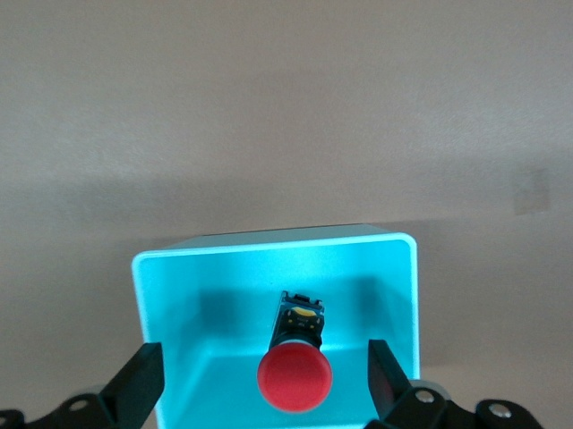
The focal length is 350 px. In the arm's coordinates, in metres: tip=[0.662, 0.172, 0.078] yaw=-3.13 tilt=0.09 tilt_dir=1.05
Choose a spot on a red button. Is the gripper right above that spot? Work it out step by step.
Red button: pixel (295, 373)
Going straight down, the gripper lands at: (280, 285)
Error right in the image ~ 0.013 m
Error up in the image ~ -0.018 m
Image right, in the arm's axes = (cos(yaw), sin(yaw)) = (cos(-3.13), sin(-3.13)) = (-1.000, -0.012)
Image up, in the arm's axes = (-sin(yaw), cos(yaw)) = (0.012, -1.000)
Move = error right * image right + error up * image up = 0.013 * (-1.000, -0.012) + (-0.018) * (0.012, -1.000) = (-0.013, 0.018) m
Target = tip + move = (0.662, 0.172) + (-0.013, 0.018) = (0.649, 0.190) m
Distance to move = sqrt((-0.013)**2 + 0.018**2) = 0.022 m
Lined up (within 0.02 m)? 0.022 >= 0.02, so no
